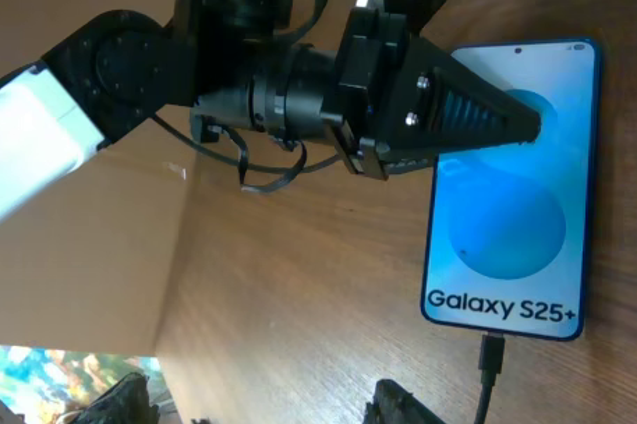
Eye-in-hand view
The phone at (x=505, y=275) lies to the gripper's right.
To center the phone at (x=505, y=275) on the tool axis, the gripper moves 0.131 m to the right and 0.052 m down.
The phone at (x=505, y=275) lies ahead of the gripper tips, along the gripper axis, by 0.144 m.
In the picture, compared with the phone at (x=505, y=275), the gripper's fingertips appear lower.
